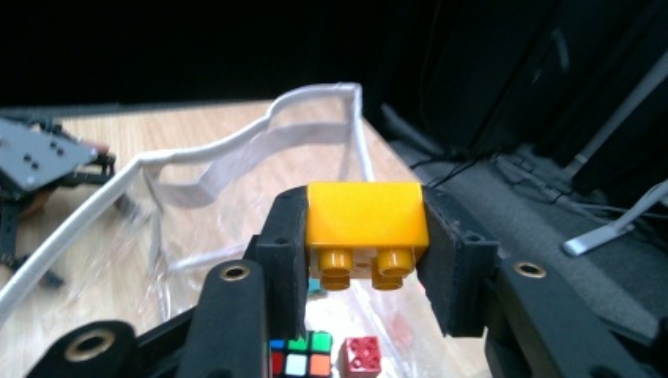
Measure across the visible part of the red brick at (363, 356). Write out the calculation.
Real size ≈ 3.6 cm
Opposite edges: (341, 356), (380, 356)
Apparent size = 380 − 341 = 39 px
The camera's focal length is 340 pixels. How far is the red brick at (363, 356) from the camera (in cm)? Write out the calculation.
Depth = focal length × real size / apparent size = 340 × 3.6 / 39 = 31.4 cm
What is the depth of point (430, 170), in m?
1.639
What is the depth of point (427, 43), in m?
1.477
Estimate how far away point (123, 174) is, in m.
0.169
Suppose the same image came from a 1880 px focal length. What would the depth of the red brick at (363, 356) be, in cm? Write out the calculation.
Depth = focal length × real size / apparent size = 1880 × 3.6 / 39 = 173.5 cm
